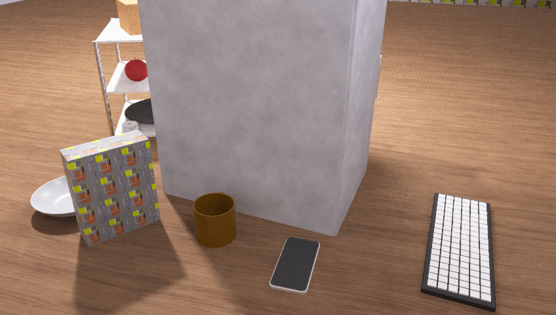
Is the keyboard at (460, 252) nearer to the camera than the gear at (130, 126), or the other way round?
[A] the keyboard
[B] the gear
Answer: A
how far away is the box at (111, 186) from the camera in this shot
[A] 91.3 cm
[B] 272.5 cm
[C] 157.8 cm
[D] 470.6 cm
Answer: A
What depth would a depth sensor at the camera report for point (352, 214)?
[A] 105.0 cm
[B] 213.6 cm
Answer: A
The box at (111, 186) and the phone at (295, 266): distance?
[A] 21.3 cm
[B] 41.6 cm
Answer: B
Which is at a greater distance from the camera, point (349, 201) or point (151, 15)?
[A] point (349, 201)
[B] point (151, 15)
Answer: A
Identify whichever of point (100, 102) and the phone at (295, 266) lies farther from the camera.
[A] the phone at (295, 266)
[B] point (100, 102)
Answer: B
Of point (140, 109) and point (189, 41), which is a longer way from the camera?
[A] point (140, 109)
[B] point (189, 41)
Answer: A
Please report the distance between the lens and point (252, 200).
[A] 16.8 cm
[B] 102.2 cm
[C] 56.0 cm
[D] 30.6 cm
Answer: B
